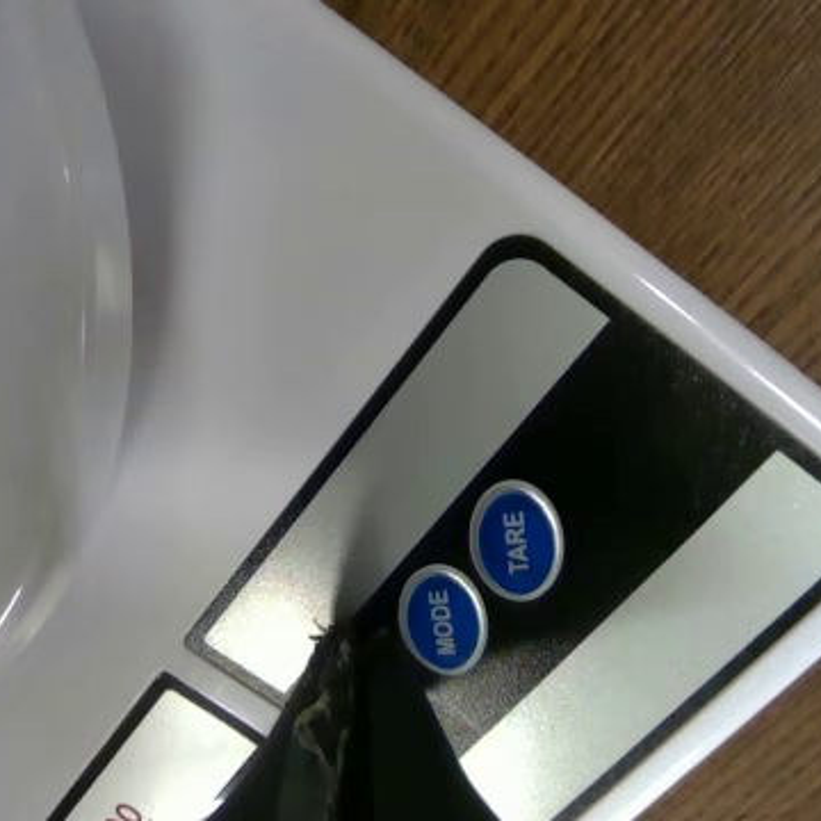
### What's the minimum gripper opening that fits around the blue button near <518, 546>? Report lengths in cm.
1.1 cm

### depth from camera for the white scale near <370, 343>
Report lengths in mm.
85 mm

